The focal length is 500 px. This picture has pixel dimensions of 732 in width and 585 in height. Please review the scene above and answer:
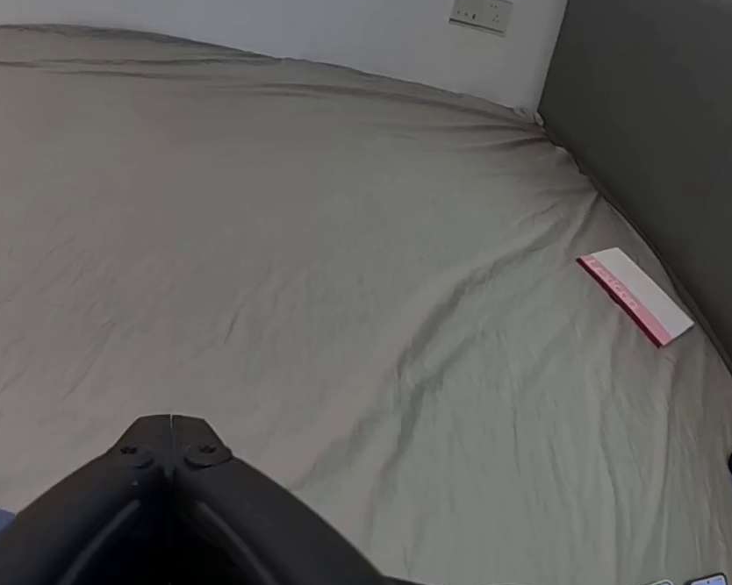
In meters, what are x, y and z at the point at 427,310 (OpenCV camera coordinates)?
(0.075, 0.022, 0.617)

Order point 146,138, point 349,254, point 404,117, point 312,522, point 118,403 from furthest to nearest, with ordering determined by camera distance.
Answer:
point 404,117 > point 146,138 > point 349,254 > point 118,403 > point 312,522

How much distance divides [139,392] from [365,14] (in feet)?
3.900

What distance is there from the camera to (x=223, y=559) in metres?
0.074

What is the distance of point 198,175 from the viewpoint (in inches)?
27.34

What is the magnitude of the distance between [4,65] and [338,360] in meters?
1.017

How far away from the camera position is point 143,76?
942mm

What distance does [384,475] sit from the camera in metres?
0.435

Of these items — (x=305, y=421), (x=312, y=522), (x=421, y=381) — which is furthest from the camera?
(x=421, y=381)

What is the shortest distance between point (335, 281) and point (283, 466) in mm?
257

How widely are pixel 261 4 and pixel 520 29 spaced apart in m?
0.751

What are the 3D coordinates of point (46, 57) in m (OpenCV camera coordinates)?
(-0.724, -0.556, 0.902)

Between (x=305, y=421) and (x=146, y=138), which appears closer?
(x=305, y=421)

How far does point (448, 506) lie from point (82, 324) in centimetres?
38.8

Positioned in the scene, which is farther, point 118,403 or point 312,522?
point 118,403

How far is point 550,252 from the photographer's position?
0.823m

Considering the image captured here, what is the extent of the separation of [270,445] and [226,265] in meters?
0.240

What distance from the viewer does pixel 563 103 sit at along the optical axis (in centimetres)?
128.0

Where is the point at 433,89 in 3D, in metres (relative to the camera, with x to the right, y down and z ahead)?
(0.218, -0.559, 1.360)

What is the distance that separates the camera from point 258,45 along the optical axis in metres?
1.233

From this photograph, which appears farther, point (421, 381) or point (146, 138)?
point (146, 138)

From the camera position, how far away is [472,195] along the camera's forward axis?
35.29 inches

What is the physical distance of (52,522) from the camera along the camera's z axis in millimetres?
62
